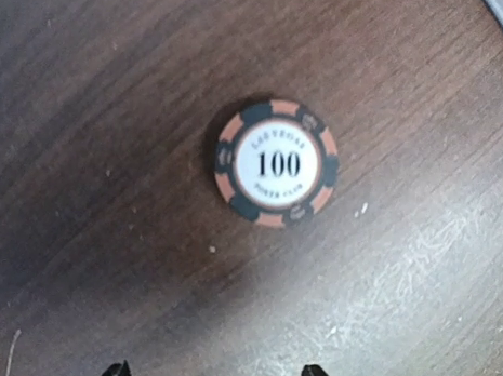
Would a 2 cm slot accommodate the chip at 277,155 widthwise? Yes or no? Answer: no
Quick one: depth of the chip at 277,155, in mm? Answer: ~113 mm
